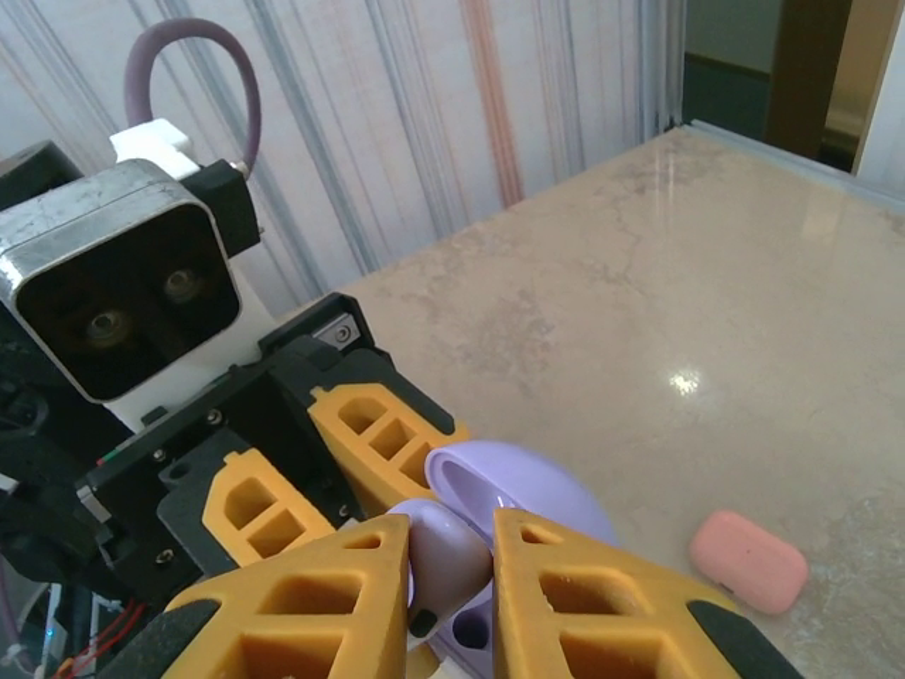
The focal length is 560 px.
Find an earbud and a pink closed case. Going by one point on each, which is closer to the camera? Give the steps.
Earbud: at (451, 550), depth ≈ 8.7 cm
Pink closed case: at (748, 558), depth ≈ 32.9 cm
Comparison: 8.7 < 32.9
Closer to the camera: earbud
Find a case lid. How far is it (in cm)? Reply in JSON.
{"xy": [518, 490], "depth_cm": 10.6}
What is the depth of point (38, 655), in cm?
41.2
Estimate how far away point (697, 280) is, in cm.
53.5
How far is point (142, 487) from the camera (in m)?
0.146
